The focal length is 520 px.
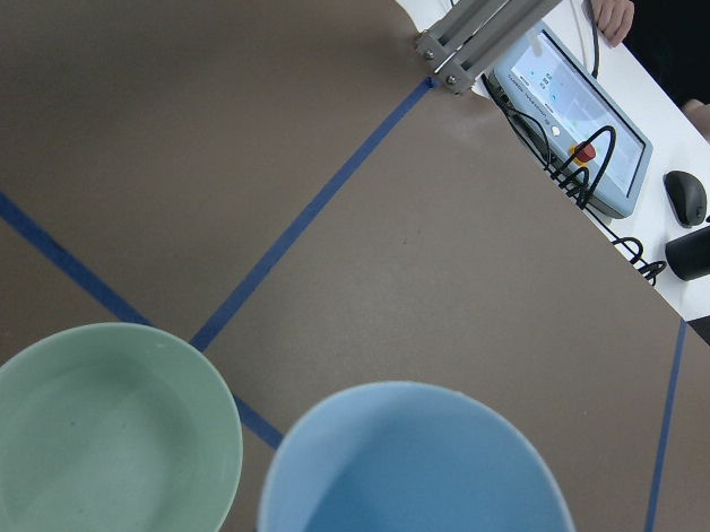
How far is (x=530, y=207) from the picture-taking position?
52.6cm

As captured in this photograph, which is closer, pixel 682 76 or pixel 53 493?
pixel 53 493

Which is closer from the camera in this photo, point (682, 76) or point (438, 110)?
point (438, 110)

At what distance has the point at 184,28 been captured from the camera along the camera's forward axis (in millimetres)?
383

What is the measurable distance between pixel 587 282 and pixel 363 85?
0.975 ft

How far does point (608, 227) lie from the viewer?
0.778 metres

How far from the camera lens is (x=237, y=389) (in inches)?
12.31

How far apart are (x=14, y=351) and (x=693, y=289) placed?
0.926m

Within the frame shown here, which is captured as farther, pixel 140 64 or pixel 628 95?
pixel 628 95

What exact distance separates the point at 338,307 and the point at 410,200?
127 mm

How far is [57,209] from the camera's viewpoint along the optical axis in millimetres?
295

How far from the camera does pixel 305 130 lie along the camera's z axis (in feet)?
1.342

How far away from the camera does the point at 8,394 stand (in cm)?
23.3

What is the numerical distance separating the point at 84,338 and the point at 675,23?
133.0 cm

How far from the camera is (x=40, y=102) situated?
311 mm

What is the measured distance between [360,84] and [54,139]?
0.252 metres

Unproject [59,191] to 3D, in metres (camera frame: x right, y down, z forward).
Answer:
(-0.170, -0.043, 0.299)

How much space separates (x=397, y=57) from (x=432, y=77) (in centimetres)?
3.9

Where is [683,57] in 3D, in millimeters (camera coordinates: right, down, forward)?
(733, -467, 1158)

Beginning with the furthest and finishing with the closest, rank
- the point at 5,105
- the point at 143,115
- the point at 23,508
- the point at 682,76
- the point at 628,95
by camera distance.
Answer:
the point at 682,76 → the point at 628,95 → the point at 143,115 → the point at 5,105 → the point at 23,508

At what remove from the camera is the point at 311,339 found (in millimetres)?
349

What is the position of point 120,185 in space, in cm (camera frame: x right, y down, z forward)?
(-14.4, -4.9, 31.9)

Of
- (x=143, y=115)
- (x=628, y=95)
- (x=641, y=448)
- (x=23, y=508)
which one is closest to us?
(x=23, y=508)
